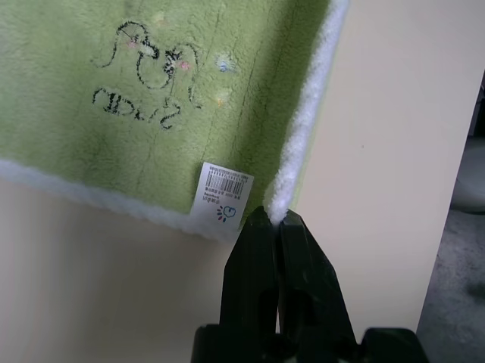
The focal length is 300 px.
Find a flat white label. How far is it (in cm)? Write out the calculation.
Location: (222, 192)
Opposite edges: (212, 226), (229, 169)
Size in the image = √((229 - 212)² + (226 - 169)²) = 59 px
True size ≈ 2.7 cm
Distance = focal length · true size / size in the image = 300 · 2.7 / 59 = 13.7 cm
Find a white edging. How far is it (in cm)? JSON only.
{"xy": [303, 113], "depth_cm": 10.8}
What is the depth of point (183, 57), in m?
0.139
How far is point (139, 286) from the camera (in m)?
0.149
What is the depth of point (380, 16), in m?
0.170
